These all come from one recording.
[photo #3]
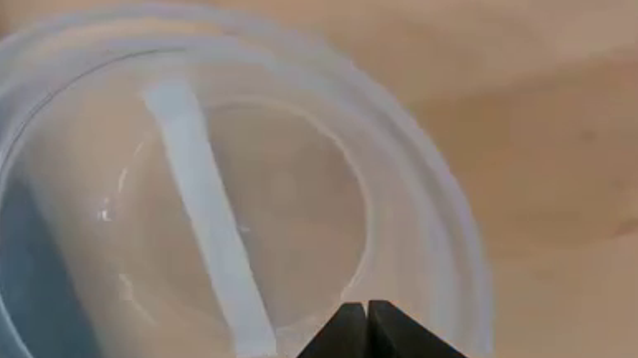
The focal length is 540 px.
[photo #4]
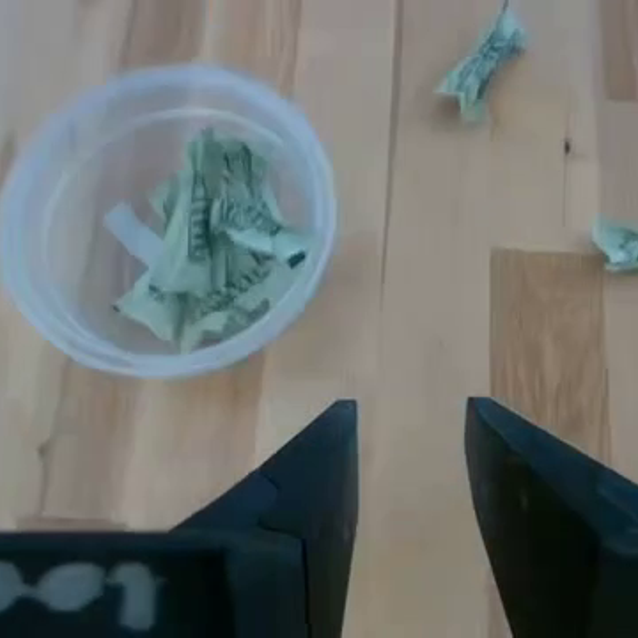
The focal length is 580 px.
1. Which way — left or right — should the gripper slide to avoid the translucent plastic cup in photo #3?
Right
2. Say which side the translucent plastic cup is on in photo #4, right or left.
Left
